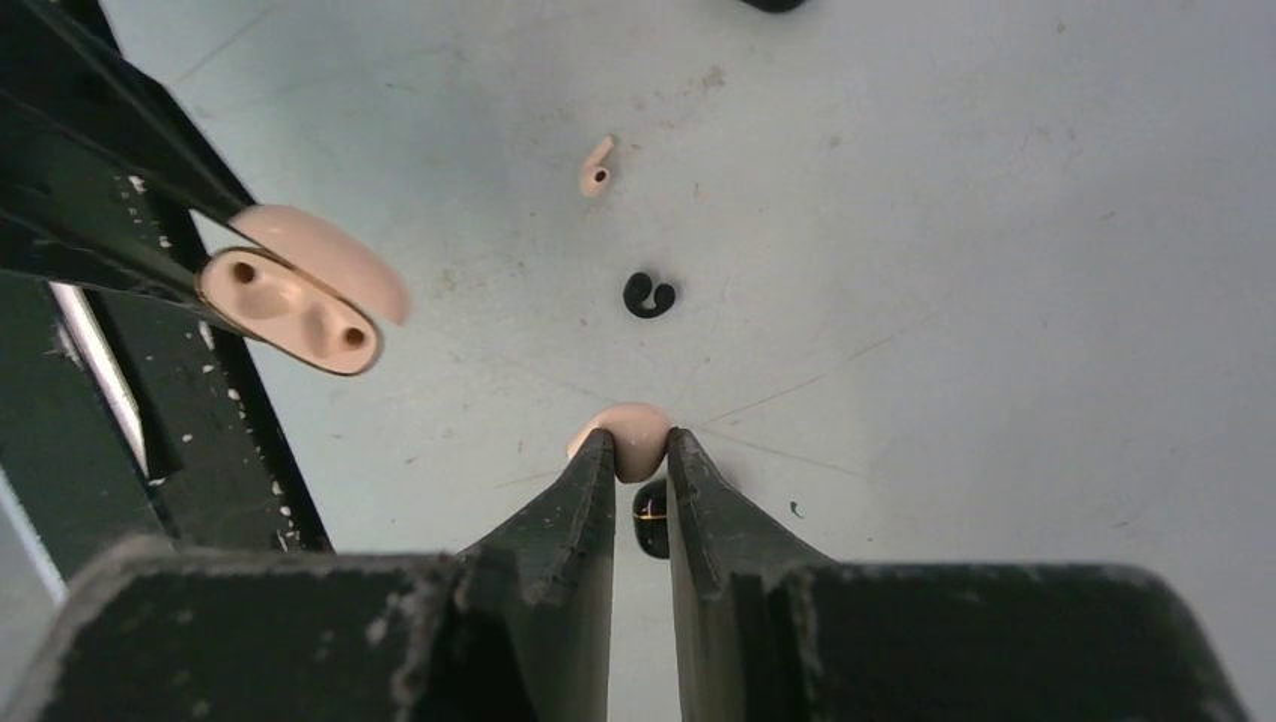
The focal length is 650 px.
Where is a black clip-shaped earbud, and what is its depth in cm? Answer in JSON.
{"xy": [640, 282], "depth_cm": 33.3}
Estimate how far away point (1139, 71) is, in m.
0.347
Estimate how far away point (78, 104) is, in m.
0.151
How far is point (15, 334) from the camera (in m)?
0.312
